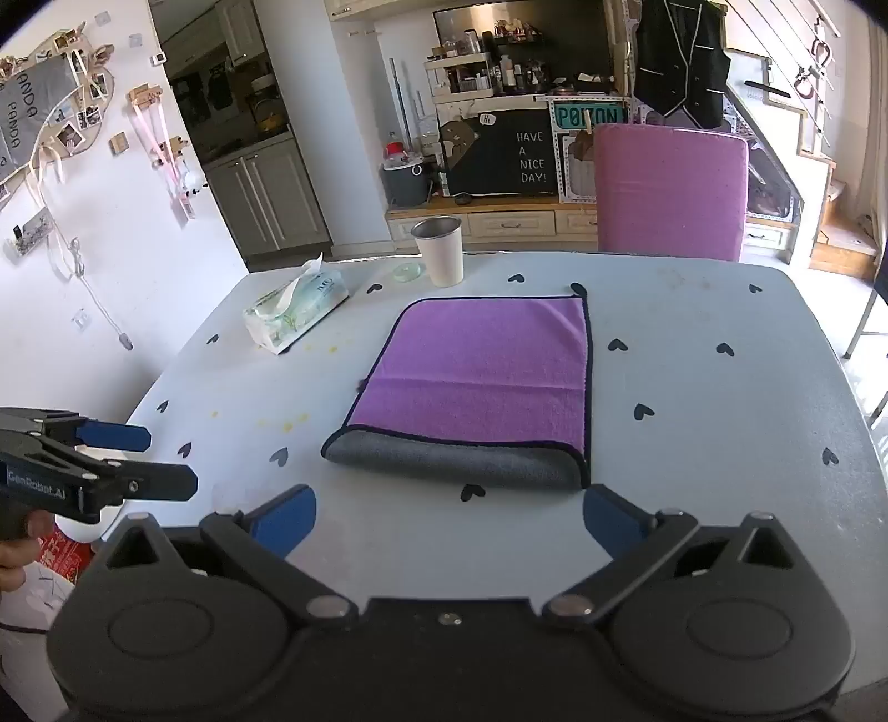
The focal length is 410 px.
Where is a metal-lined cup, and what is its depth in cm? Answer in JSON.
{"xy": [439, 236], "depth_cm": 61.3}
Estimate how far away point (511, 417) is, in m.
0.472
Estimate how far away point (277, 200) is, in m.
2.381
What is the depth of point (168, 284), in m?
1.071
